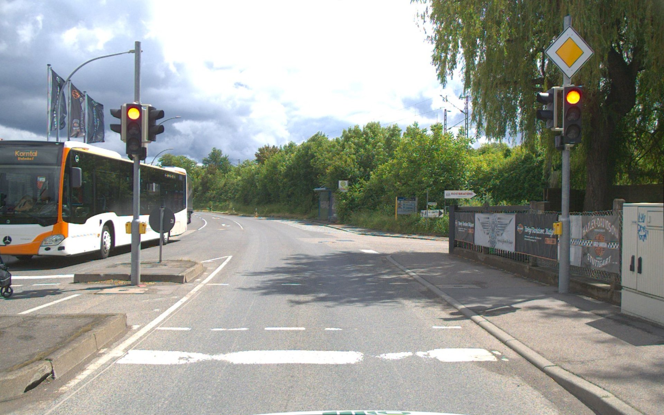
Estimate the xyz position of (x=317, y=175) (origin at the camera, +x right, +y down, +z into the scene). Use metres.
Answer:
(-2.22, -2.99, 61.16)

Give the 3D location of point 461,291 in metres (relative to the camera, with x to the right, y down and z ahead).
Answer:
(2.11, 1.40, 9.48)

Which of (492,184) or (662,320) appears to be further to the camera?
(492,184)

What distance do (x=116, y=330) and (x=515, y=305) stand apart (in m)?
5.40

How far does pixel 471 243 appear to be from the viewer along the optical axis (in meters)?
15.7

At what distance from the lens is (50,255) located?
1306 cm

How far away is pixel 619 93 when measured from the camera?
19.1 m

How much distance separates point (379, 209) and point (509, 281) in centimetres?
3093

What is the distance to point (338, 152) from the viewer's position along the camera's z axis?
1972 inches

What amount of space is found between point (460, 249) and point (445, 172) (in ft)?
68.5

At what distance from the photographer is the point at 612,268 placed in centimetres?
822

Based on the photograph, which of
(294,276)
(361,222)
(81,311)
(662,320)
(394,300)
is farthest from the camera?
(361,222)

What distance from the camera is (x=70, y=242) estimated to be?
1334cm

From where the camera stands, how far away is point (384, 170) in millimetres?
38206

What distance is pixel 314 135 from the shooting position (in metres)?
63.6

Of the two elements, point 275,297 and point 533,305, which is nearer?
point 533,305

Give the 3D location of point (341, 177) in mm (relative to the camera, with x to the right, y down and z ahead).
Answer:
(308, -2076, 46363)

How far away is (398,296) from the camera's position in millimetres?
9291

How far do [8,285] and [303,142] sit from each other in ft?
184

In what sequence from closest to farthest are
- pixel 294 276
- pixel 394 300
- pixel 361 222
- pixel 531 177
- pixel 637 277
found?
pixel 637 277, pixel 394 300, pixel 294 276, pixel 531 177, pixel 361 222

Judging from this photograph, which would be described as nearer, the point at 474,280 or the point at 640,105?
the point at 474,280

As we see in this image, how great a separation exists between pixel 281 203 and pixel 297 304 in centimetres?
6520

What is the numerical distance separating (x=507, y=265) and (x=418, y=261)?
8.92 feet
